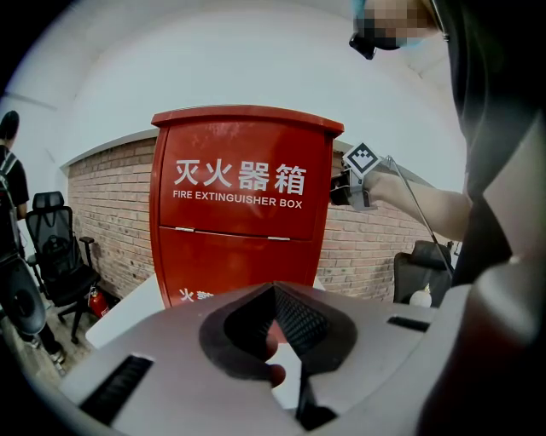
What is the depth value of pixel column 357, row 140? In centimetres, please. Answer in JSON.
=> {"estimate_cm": 48.0}
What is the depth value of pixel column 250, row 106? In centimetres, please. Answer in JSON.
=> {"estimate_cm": 16.6}
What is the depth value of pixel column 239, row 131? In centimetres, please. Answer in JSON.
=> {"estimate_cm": 18.0}
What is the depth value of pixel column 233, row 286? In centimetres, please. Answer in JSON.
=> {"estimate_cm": 22.4}
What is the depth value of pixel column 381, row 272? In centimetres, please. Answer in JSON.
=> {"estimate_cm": 78.9}
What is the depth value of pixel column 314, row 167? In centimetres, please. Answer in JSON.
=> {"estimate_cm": 19.8}
